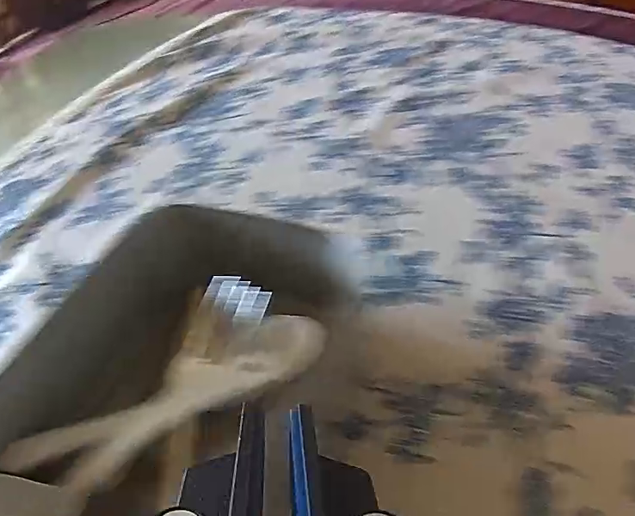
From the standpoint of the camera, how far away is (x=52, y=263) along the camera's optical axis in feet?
1.092

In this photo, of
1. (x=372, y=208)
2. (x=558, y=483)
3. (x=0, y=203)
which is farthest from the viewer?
(x=0, y=203)

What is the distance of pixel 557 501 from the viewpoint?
178mm

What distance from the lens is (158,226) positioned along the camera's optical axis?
0.262 m

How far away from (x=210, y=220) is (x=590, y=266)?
206 mm

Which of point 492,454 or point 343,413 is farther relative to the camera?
point 343,413

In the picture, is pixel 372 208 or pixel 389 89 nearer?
pixel 372 208

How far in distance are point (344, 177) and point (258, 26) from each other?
398 mm

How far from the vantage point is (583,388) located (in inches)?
8.39

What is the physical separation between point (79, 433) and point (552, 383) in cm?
21.1

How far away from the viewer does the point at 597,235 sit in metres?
0.284

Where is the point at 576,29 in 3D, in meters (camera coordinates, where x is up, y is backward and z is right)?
(0.434, -0.849, 0.492)

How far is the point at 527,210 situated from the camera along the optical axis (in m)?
0.308

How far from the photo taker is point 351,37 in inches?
22.43

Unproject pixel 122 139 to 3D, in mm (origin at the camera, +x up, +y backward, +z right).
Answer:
(108, -446, -173)

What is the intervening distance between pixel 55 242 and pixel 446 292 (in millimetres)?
269

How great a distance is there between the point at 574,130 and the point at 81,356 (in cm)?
37.4

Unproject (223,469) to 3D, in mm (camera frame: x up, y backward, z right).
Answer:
(-41, -97, -18)

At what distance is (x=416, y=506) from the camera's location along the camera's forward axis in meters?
0.187

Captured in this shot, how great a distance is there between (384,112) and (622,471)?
32.3 centimetres

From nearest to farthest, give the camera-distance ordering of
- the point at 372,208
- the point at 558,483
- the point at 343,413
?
the point at 558,483 → the point at 343,413 → the point at 372,208

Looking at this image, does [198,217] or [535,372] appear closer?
[535,372]

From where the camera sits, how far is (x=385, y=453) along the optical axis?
0.206 metres
